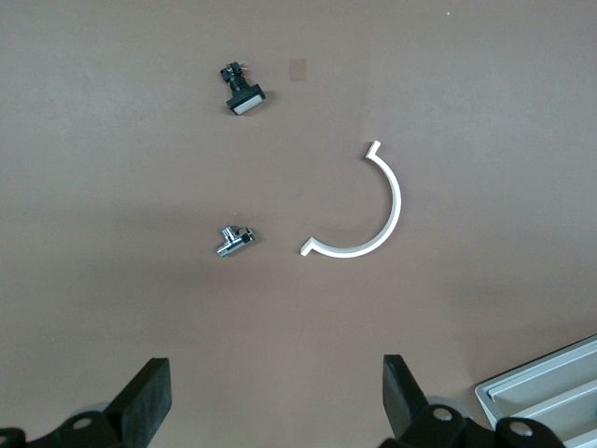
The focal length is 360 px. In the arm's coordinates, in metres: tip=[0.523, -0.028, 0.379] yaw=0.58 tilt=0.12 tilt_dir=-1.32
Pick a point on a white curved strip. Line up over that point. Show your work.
White curved strip: at (312, 245)
Going straight down, the gripper lands at: (304, 217)
Gap right in the picture ≈ 0.011 m
Gap up in the picture ≈ -0.038 m
Picture right, in the arm's axes = (cos(yaw), sin(yaw)) = (cos(0.58), sin(0.58)) = (0.836, 0.548)
Picture up, in the arm's axes = (-sin(yaw), cos(yaw)) = (-0.548, 0.836)
Move = gap right × picture right + gap up × picture up = 0.011 × (0.836, 0.548) + (-0.038) × (-0.548, 0.836) = (0.030, -0.026) m
Target = tip + move = (0.523, -0.028) + (0.030, -0.026) = (0.553, -0.054) m
Distance to move = √(0.030² + (-0.026)²) = 0.040 m
Lined up before the move (within 0.02 m)? 0.040 ≥ 0.02, so no
